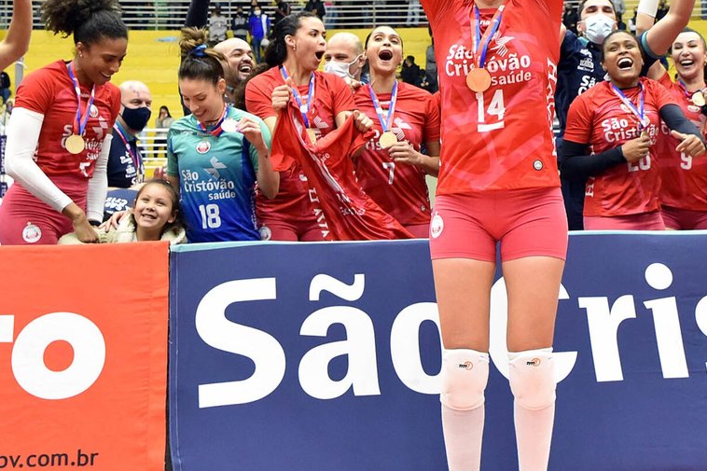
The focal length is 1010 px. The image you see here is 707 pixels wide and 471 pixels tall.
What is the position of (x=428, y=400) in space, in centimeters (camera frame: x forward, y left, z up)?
(382, -29, -61)

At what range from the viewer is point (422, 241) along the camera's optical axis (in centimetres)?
395

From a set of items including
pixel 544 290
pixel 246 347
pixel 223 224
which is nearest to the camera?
pixel 544 290

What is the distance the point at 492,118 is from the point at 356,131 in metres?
1.88

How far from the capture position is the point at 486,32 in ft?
11.2

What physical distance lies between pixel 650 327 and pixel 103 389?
205cm

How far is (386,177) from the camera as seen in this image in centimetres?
528

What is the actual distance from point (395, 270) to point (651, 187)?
185 cm

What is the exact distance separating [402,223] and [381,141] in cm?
54

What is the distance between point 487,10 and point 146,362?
1763mm

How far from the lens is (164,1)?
26194mm

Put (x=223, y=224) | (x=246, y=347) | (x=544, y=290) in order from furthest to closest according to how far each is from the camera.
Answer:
(x=223, y=224)
(x=246, y=347)
(x=544, y=290)

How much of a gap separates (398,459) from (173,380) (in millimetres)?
867

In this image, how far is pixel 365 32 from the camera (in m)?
22.7

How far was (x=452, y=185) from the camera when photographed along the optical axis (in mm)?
3348

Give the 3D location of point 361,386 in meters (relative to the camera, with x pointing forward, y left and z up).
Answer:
(3.83, -0.04, -0.55)

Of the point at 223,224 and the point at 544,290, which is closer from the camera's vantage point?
the point at 544,290

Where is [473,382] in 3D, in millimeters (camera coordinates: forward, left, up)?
(3303, -393, -475)

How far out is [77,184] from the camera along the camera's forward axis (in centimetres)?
521

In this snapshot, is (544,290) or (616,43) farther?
(616,43)

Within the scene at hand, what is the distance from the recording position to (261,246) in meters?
3.94

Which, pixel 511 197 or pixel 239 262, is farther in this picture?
pixel 239 262

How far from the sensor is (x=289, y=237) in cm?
505
